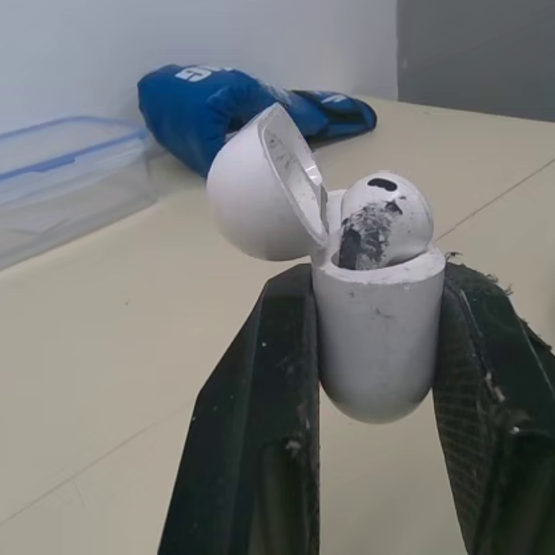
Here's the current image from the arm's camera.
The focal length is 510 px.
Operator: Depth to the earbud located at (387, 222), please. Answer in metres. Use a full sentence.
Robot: Looking through the camera, the earbud located at (387, 222) is about 0.075 metres away.
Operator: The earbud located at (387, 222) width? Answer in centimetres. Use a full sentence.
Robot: The width of the earbud located at (387, 222) is 1.4 centimetres.
